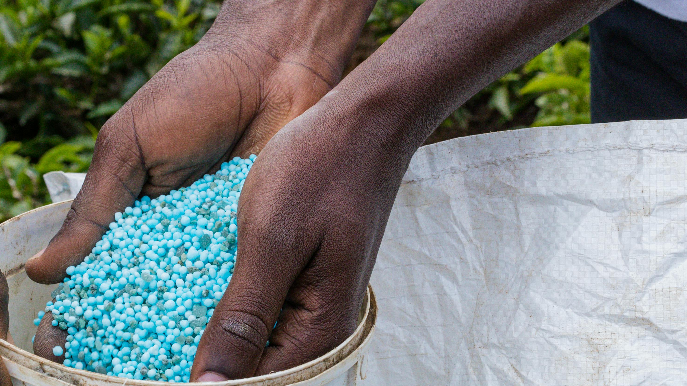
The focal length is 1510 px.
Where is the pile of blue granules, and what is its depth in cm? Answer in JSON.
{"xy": [152, 282], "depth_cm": 77.3}
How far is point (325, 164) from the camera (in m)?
0.700
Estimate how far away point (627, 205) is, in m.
0.769
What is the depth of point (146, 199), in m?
0.844
